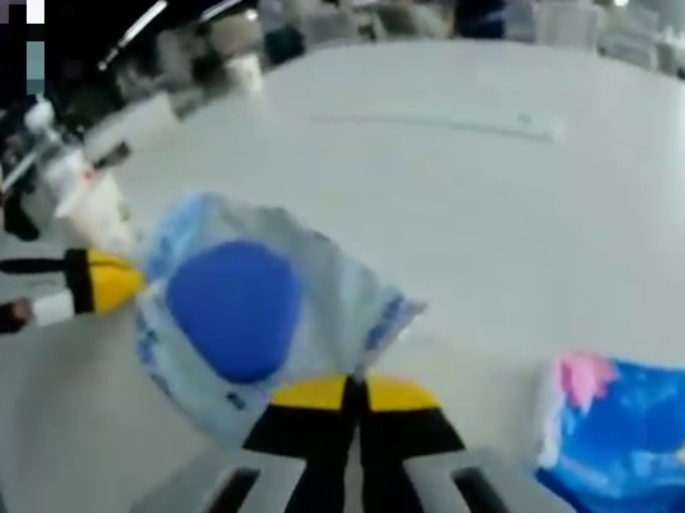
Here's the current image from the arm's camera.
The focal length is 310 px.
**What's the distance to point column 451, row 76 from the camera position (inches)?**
15.9 in.

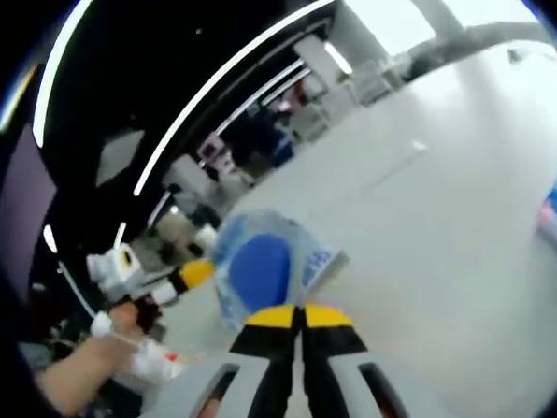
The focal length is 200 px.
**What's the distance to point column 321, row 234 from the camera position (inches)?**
11.6 in.

